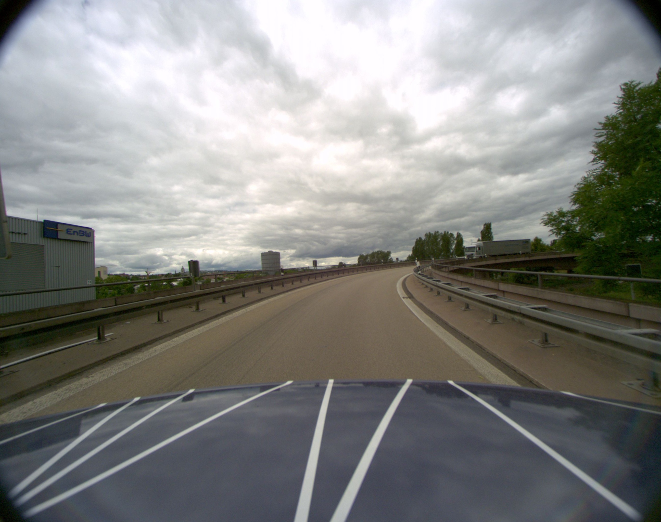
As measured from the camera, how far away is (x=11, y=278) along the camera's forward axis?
23824mm

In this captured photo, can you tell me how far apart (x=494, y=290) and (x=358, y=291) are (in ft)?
20.9

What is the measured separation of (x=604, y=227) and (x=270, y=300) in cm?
974

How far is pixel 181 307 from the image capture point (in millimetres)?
5962

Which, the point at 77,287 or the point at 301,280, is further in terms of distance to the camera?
the point at 77,287

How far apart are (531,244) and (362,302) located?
196 feet

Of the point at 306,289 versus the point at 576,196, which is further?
the point at 306,289

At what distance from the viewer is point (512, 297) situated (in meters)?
5.77

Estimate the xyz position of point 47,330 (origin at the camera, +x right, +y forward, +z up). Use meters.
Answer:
(-4.59, 3.74, -1.09)

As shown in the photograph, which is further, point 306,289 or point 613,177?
point 306,289

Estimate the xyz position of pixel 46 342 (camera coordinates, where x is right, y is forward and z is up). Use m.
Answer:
(-4.14, 3.37, -1.15)

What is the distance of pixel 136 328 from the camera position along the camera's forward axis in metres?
5.73

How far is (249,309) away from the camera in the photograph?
26.7 feet

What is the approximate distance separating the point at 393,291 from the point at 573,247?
656 cm

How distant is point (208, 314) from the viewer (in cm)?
719

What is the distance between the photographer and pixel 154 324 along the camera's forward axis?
20.1 feet

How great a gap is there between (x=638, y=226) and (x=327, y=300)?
8181 millimetres

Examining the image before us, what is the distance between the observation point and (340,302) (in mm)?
9194

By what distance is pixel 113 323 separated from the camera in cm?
434

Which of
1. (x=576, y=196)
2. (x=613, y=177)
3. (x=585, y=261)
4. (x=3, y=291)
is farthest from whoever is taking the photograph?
(x=3, y=291)

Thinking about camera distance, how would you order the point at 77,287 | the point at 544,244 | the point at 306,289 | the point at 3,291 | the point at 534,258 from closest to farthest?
1. the point at 306,289
2. the point at 3,291
3. the point at 77,287
4. the point at 534,258
5. the point at 544,244

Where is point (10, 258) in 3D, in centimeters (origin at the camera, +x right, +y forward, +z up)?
(-3298, 2386, 56)

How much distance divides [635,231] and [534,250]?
6095cm
